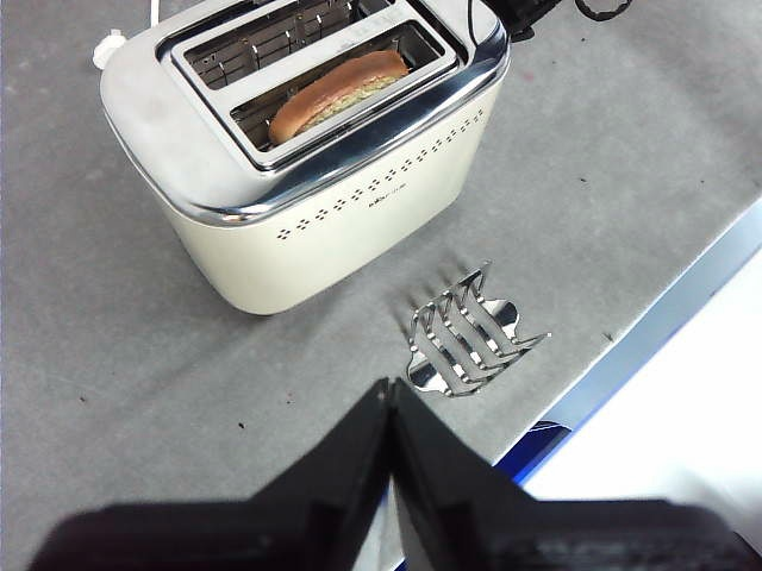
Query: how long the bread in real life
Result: The physical length of the bread comes to roughly 9.2cm.
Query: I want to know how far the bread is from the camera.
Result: The bread lies at roughly 32.1cm from the camera.
